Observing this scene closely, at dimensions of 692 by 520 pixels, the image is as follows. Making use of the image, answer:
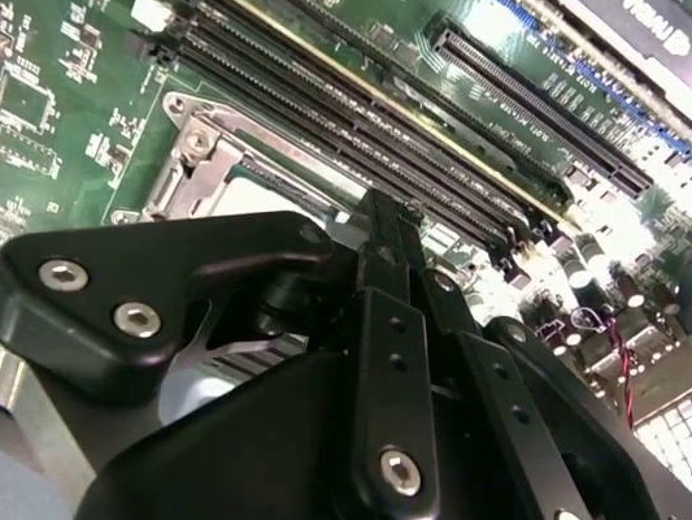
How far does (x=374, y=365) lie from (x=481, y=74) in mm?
108

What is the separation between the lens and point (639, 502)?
8.2 cm

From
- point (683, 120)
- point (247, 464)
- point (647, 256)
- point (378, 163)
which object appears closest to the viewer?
point (247, 464)

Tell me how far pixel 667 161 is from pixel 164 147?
0.580 ft

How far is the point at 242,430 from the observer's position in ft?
0.221

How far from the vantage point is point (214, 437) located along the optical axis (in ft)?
0.212

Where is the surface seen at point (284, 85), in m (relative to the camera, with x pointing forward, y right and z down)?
(0.162, -0.019, -0.056)

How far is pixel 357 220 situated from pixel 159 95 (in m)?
0.082

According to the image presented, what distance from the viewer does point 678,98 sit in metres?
0.095

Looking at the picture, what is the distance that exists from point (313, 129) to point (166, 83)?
0.051m

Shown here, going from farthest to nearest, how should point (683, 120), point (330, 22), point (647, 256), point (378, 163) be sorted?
point (647, 256), point (378, 163), point (330, 22), point (683, 120)

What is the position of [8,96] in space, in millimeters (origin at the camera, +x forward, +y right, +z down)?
(174, -116, -56)

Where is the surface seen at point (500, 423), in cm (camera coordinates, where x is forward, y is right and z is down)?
(7.9, 2.4, 2.5)

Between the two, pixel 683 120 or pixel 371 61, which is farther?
pixel 371 61

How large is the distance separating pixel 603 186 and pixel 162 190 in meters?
0.158

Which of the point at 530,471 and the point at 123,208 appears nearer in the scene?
the point at 530,471

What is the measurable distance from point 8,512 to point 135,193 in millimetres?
118

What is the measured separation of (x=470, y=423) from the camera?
85 mm

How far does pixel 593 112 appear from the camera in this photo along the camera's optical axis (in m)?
0.167

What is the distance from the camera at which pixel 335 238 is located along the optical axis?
129 millimetres

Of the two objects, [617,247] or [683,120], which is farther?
[617,247]

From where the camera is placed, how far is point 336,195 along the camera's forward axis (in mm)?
189

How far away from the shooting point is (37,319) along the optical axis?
0.065 m
